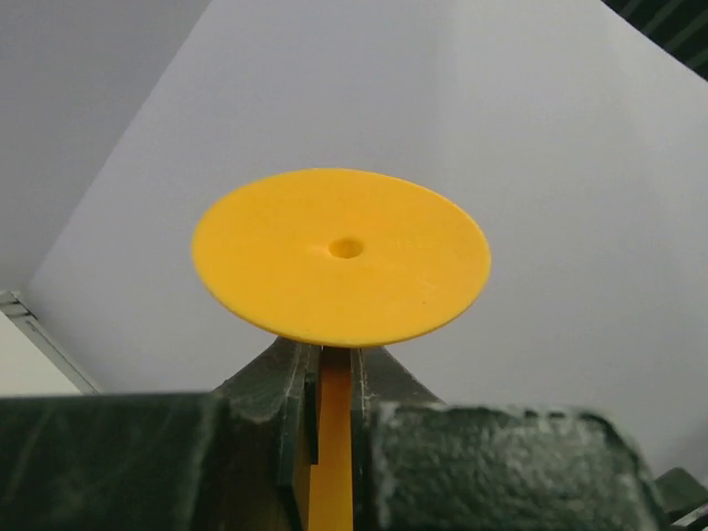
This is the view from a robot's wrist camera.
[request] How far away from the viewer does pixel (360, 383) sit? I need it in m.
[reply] Around 0.084 m.
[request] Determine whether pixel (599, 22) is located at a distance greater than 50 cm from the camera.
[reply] Yes.
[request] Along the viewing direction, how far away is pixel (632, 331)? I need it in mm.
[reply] Around 621 mm.
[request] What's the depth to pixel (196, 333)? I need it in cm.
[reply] Around 71.3 cm.
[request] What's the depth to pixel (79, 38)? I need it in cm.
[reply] Around 54.0 cm.
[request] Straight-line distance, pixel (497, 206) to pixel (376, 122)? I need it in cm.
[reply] Around 21.6 cm.
